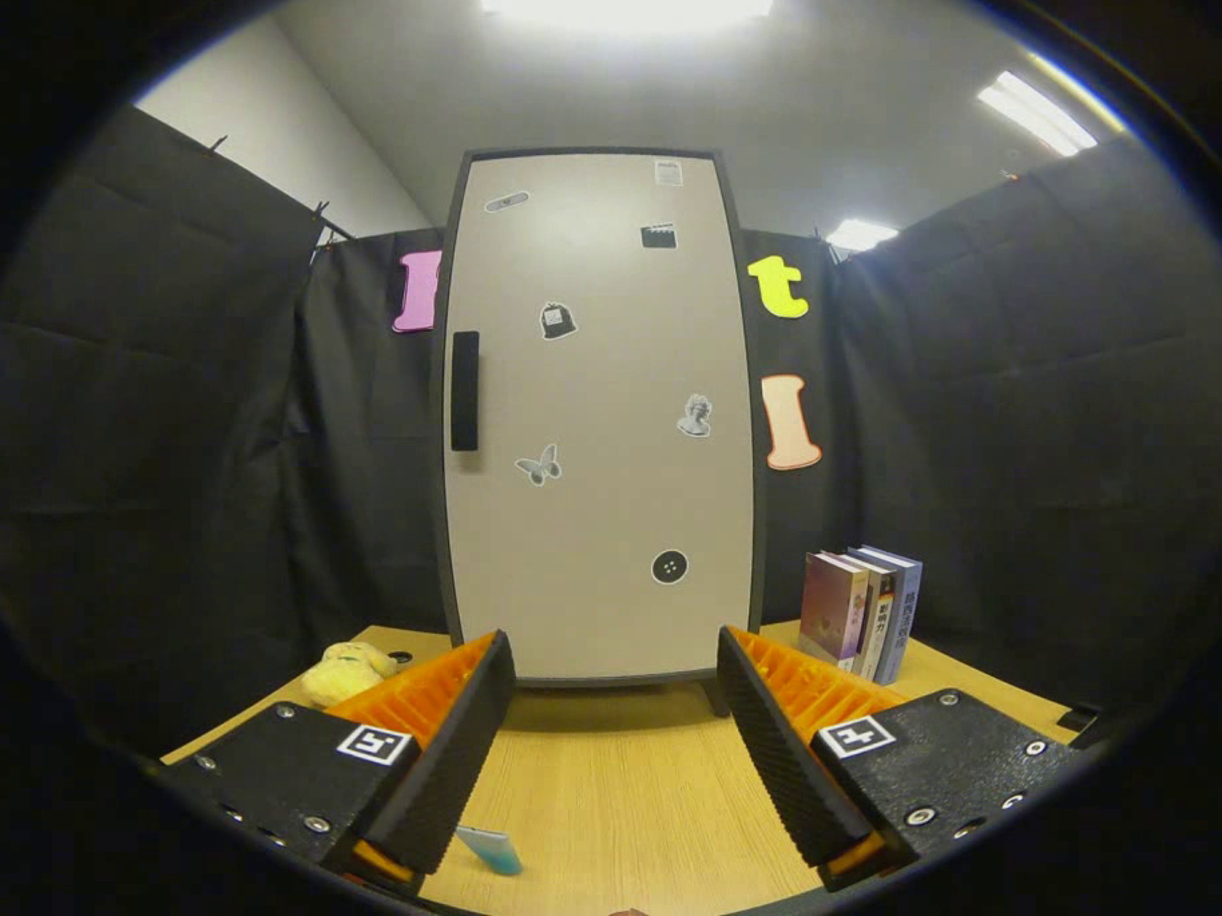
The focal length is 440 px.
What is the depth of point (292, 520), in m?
0.93
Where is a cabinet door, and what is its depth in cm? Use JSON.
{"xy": [598, 415], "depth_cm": 47.0}
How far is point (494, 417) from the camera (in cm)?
46.0
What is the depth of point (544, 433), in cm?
46.5
